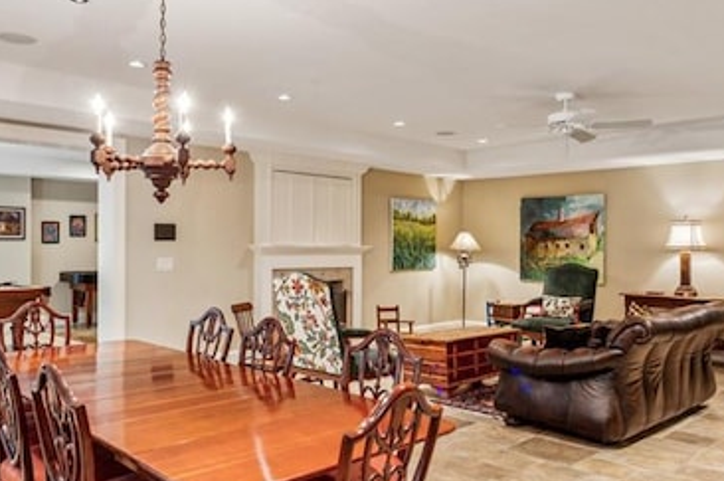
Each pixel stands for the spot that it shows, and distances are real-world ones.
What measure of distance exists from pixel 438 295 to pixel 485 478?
6.09 meters

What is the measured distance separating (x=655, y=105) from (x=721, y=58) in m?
1.49

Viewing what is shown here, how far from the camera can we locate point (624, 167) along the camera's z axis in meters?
8.45

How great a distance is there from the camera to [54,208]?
1024cm

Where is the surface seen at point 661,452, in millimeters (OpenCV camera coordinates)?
(1918, 1367, 4293)

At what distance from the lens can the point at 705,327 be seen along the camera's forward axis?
16.2 ft

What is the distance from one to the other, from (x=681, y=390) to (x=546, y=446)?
1340 mm

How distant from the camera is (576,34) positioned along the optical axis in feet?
13.5

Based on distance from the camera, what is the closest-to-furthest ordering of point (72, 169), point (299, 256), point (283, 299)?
point (283, 299) < point (299, 256) < point (72, 169)

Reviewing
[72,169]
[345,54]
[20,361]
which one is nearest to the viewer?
[20,361]

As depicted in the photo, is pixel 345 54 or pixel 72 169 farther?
pixel 72 169

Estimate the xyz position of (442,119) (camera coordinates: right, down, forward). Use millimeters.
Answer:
(808, -1239, 6732)

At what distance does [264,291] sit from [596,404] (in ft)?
12.6

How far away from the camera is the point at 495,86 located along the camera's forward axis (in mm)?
5382

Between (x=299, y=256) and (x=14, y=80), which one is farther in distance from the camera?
(x=299, y=256)

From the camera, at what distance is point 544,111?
249 inches

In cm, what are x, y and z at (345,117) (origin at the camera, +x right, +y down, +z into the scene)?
(-18, -124, 656)

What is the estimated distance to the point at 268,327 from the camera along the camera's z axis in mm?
3346

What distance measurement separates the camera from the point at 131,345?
12.5ft

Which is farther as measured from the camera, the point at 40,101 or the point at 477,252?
the point at 477,252

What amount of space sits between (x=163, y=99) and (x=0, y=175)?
26.5 feet

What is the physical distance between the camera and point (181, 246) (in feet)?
20.8

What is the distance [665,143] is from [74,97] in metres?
5.93
